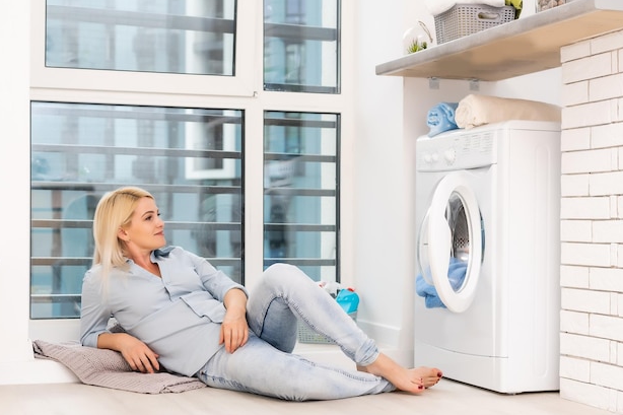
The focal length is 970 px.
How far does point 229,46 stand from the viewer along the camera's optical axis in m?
4.04

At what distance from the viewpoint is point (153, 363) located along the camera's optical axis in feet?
10.4

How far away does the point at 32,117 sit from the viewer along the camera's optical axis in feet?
12.4

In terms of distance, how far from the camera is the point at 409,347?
12.5ft

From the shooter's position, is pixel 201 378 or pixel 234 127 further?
pixel 234 127

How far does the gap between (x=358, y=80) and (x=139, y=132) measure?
967 mm

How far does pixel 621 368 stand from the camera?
2.78m

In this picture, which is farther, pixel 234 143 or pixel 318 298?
pixel 234 143

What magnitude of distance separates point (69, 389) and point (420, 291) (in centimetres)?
123

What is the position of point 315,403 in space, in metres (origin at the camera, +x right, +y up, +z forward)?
(0.01, -0.59, 2.92)

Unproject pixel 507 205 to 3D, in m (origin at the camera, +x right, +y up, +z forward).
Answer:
(0.63, 0.01, 3.09)

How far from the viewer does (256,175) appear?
13.3 ft

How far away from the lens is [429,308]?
346 cm

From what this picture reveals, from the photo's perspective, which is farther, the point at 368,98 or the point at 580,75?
the point at 368,98

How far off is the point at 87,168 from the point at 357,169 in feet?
3.73

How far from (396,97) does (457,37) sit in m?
0.54

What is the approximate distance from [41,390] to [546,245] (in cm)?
170

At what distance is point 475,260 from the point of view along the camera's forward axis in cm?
318

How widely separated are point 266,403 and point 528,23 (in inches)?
54.1

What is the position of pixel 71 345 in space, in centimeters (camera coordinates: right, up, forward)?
(-83, -48, 336)

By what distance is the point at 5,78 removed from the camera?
3.17 metres
